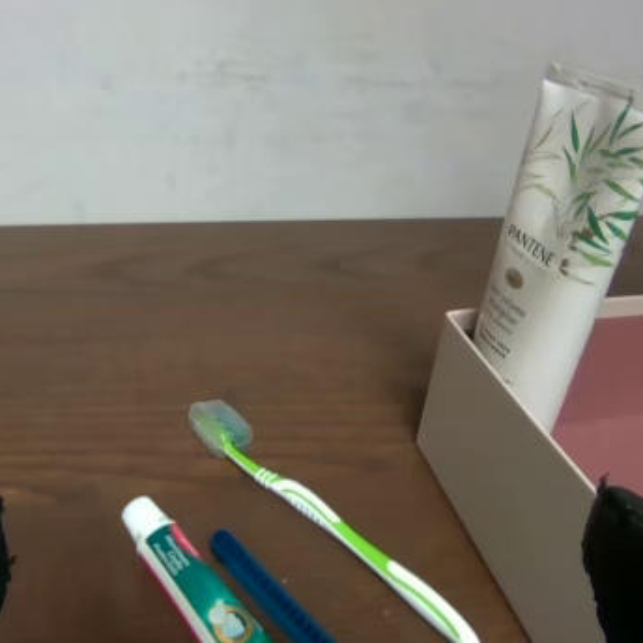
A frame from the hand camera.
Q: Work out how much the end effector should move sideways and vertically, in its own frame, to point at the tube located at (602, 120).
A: You'd move 0.120 m to the right and 0.036 m up.
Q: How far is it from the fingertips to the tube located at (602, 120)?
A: 0.208 m in a straight line.
